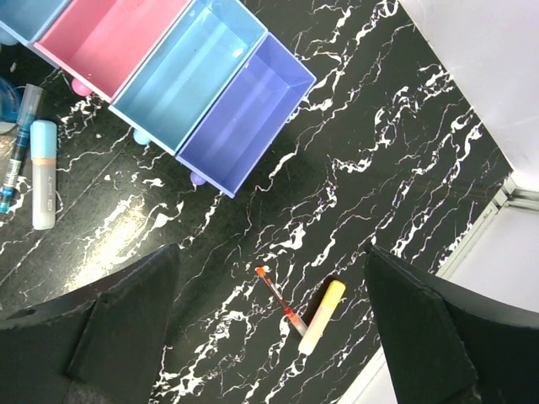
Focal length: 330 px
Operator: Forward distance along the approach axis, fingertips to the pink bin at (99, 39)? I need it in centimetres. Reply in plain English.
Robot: The approach depth from the fingertips to the pink bin at (99, 39) is about 29.0 centimetres.
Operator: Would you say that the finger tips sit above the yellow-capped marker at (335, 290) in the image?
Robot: Yes.
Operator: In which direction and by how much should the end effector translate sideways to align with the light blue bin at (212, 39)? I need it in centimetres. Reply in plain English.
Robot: The lateral shift required before the jaws line up with the light blue bin at (212, 39) is 7.0 centimetres to the left.
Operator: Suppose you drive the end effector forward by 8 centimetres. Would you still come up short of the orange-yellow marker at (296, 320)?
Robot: yes
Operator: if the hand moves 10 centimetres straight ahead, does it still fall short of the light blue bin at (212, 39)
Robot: yes
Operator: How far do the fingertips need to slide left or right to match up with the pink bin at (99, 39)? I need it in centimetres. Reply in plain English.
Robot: The off-center distance of the pink bin at (99, 39) from the gripper centerline is 18.8 centimetres to the left.
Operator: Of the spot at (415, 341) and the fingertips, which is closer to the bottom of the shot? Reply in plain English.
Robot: The spot at (415, 341) is nearer the bottom of the shot than the fingertips.
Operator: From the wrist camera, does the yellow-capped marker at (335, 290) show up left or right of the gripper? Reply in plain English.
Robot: Horizontally, the yellow-capped marker at (335, 290) is offset from the gripper to the right.
